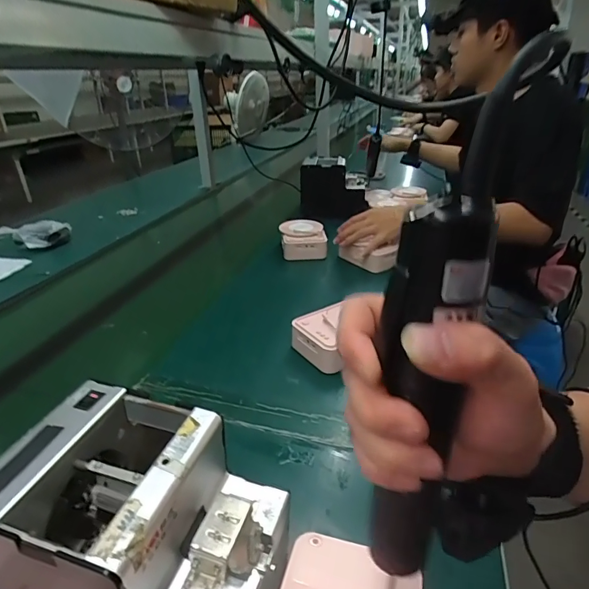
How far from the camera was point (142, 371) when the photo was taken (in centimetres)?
82.4

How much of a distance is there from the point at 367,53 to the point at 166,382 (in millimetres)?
2124

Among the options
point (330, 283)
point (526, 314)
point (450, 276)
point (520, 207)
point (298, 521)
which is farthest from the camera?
point (526, 314)

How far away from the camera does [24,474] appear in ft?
0.897

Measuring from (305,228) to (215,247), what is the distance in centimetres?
39.6

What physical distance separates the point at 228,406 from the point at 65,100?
77.0cm

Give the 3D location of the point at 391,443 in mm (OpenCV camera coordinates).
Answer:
(44, 67, 193)

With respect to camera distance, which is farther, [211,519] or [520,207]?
[520,207]

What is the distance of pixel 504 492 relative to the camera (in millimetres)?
242

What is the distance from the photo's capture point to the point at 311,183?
1208 millimetres

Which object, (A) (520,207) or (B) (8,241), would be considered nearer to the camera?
(A) (520,207)

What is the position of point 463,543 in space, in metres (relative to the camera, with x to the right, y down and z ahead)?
(0.095, 0.140, 0.239)

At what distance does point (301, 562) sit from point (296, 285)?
69.4 cm

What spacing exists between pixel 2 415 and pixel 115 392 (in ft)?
1.090

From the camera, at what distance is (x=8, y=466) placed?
0.276 metres

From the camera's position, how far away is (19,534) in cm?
24.1

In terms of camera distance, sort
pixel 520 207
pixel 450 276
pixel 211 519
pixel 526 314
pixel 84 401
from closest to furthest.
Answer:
pixel 450 276, pixel 211 519, pixel 84 401, pixel 520 207, pixel 526 314

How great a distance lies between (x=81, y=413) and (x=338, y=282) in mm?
698

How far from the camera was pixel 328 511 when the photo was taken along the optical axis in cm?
41.6

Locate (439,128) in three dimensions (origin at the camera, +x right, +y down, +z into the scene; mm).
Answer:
(804, -917, 2358)

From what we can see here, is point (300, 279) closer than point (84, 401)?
No

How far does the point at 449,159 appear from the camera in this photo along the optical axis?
137.0 cm

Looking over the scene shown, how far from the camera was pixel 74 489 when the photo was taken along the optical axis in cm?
31.7
